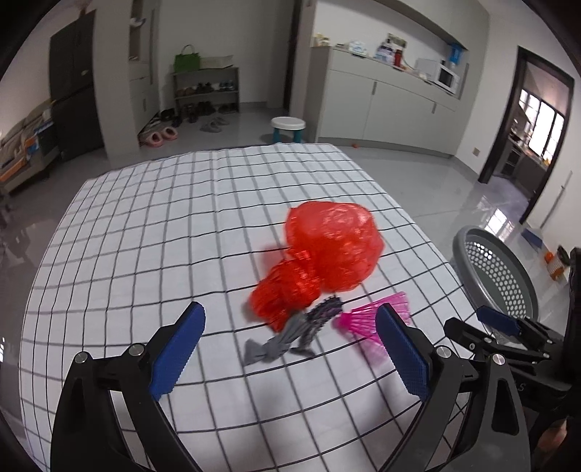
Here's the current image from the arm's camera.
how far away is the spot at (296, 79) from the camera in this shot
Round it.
about 1.6 m
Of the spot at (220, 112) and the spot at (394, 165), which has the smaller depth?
the spot at (394, 165)
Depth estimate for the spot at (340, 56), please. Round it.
about 1.1 m
